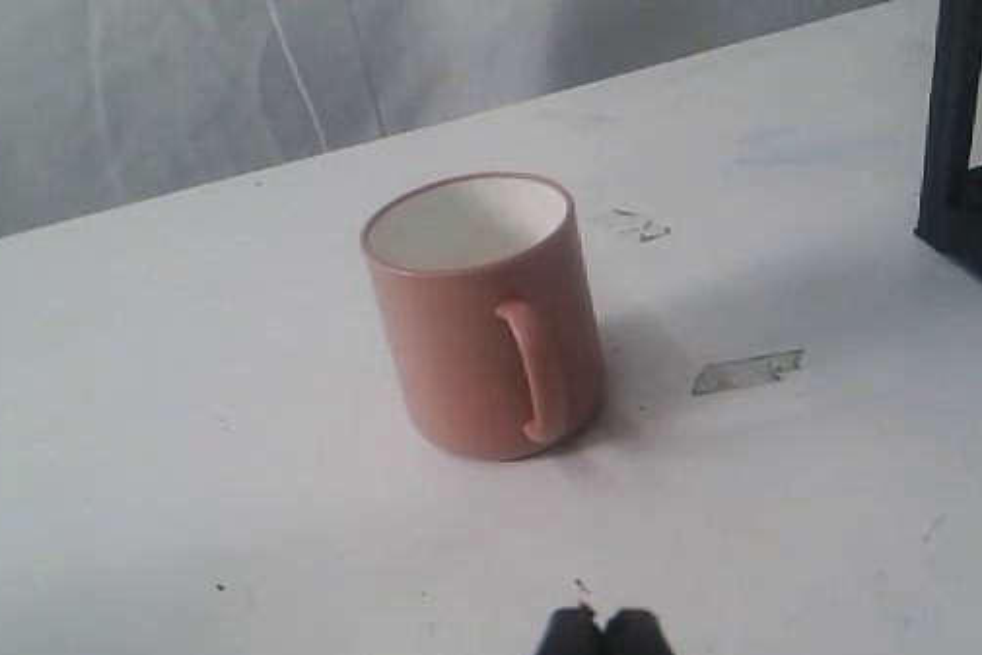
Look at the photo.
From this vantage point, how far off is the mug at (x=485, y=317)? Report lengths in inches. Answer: 13.2 inches
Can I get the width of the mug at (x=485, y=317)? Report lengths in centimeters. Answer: 7.9 centimeters
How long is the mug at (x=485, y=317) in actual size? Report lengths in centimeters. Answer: 11.8 centimeters
